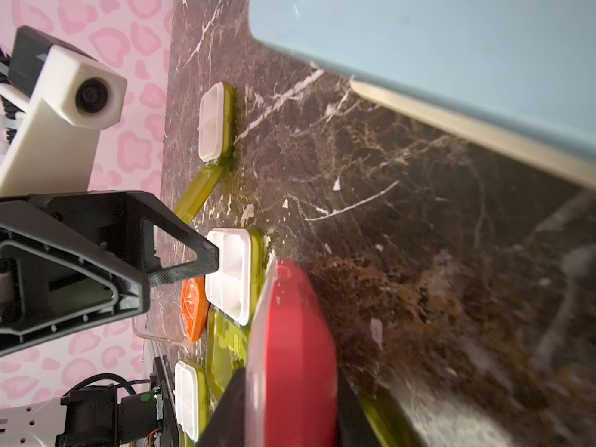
Give me the range from the camera to the spot at pixel [523, 331]. (Unit: m)
Answer:
0.085
Between the spot at pixel [115, 433] and the spot at pixel [57, 86], how far is it (m)?
Answer:
0.485
Depth of the spot at pixel [137, 369] from the viewer (m)?
Answer:
0.770
